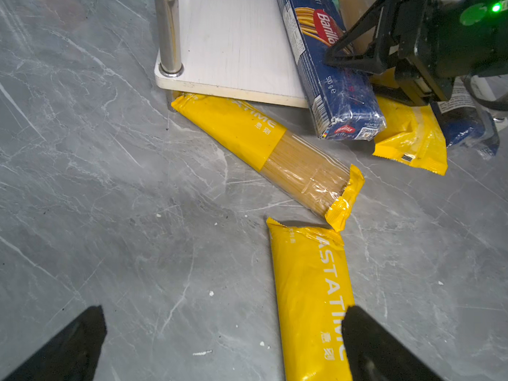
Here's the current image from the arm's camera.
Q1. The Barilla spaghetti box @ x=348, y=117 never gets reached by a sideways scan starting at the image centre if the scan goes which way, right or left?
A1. left

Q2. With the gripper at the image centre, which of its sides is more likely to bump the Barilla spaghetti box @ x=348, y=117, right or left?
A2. right

